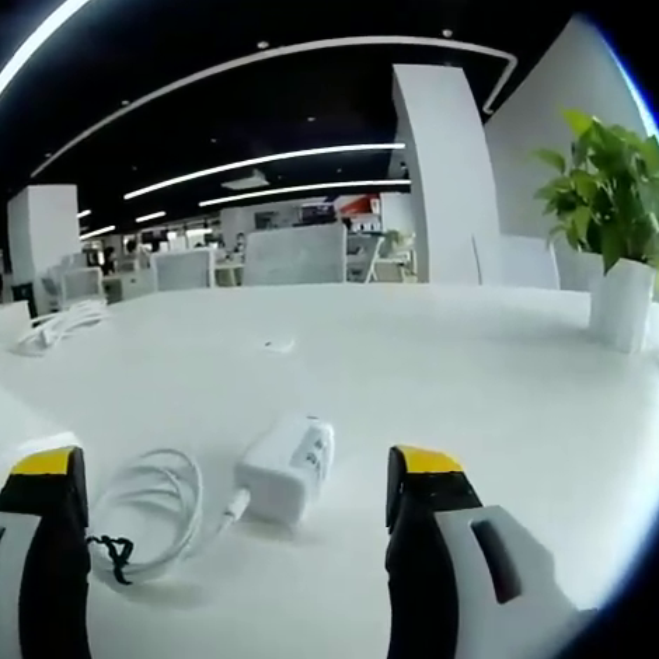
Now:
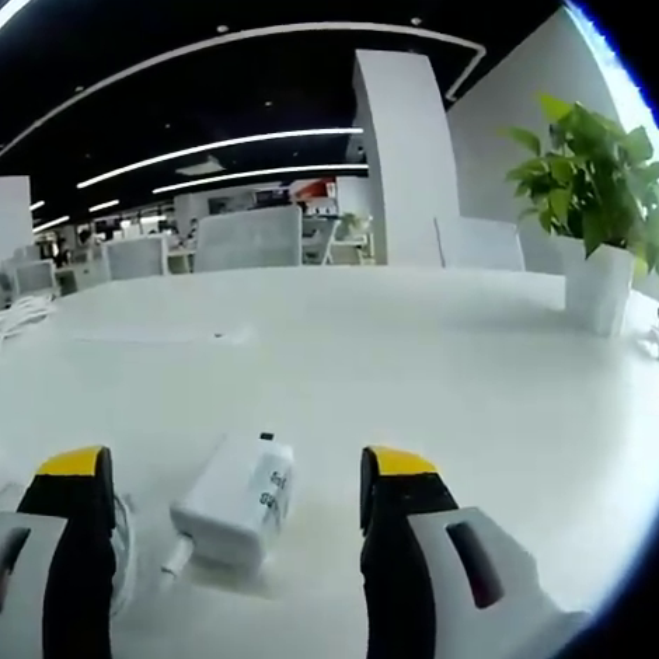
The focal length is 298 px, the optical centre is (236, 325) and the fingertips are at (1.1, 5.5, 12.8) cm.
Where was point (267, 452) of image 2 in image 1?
[312, 426]
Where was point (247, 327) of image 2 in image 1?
[293, 337]
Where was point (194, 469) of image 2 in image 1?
[247, 447]
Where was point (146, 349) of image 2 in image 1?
[200, 354]
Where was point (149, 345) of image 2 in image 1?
[203, 351]
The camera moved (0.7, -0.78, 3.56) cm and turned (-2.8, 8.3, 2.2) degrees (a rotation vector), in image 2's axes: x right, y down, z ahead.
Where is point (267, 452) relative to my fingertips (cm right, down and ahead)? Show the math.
Same point in image 1: (312, 426)
Lens distortion: small
Without the rotation = (312, 426) rotated by (2.8, -8.3, -2.2) degrees = (270, 406)
Disparity in y = 406 − 452 = -46 px
Pixels from centre = 406 − 325 = 81 px
Depth = (focal length × move down − pixels from centre × move ahead) / disparity = (298 × (-0.78) − 81 × 3.56) / (-46) = (-232.44 − 288.36) / (-46) = -520.8 / (-46) = 11.3 cm
Right of the camera ≈ 1.3 cm
Down from the camera ≈ 5.2 cm
From the fingertips = (right, down, depth) − fingertips = (1.3, 5.2, 11.3) − (1.1, 5.5, 12.8) = (0.2, -0.3, -1.5) cm
Would the fingertips close on that exact spot? yes
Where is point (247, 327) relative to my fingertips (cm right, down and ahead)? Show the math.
Same point in image 1: (293, 337)
Lens distortion: small
Without the rotation = (293, 337) rotated by (2.8, -8.3, -2.2) degrees = (249, 321)
Disparity in y = 321 − 327 = -6 px, too small to triangulate
Estimated depth ≈ 38.3 cm
Right of the camera = (x − centre x) × depth / focal length = (247 − 236) × 38.3 / 298 = 1.4 cm
Down from the camera = (y − centre y) × depth / focal length = (327 − 325) × 38.3 / 298 = 0.3 cm
From the fingertips = (right, down, depth) − fingertips = (1.4, 0.3, 38.3) − (1.1, 5.5, 12.8) = (0.3, -5.2, 25.5) cm
Would the fingertips close on that exact spot? no
